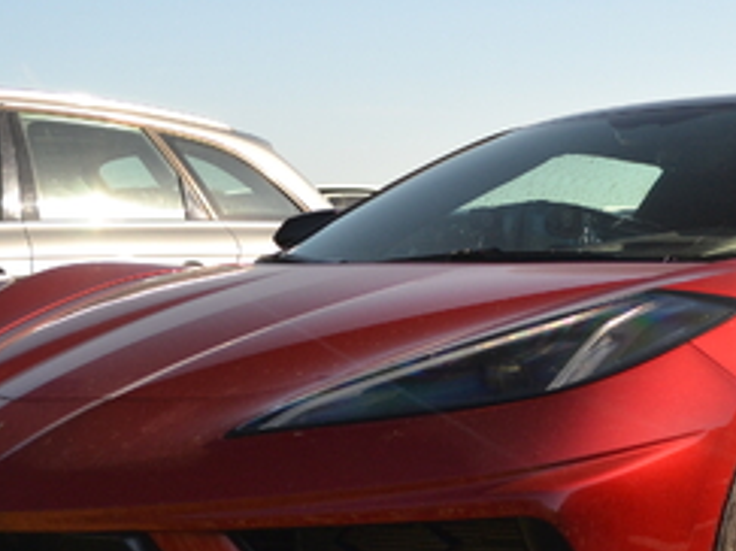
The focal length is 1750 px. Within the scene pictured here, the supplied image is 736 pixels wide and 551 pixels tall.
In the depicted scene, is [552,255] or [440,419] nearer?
[440,419]

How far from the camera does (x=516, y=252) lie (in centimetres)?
358

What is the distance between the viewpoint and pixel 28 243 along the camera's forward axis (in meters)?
5.92

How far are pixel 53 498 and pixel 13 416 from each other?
1.00ft

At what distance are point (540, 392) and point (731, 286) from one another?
19.6 inches

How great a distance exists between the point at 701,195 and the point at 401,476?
4.59 ft

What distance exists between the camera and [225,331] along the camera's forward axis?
3.08 meters

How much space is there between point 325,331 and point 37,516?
0.57 m

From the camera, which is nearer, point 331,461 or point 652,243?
point 331,461

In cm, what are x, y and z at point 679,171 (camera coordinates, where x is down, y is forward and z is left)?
(-23, 382, -69)

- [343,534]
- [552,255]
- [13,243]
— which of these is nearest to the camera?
[343,534]

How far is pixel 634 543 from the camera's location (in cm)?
255

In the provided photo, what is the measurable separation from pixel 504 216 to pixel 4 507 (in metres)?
1.55

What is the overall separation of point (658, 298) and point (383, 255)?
1060mm

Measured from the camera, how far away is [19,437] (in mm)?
2853

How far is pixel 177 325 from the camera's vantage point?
3193 millimetres

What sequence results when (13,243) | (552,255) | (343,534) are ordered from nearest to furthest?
(343,534) → (552,255) → (13,243)

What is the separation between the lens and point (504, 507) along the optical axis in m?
2.49

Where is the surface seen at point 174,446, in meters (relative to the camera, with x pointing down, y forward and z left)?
(0.26, 2.68, 0.29)

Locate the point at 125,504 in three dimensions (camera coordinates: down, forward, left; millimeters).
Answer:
(336, 2615, 353)

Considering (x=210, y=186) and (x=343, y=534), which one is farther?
(x=210, y=186)

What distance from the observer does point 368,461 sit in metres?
2.55

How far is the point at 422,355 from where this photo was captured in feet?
9.05
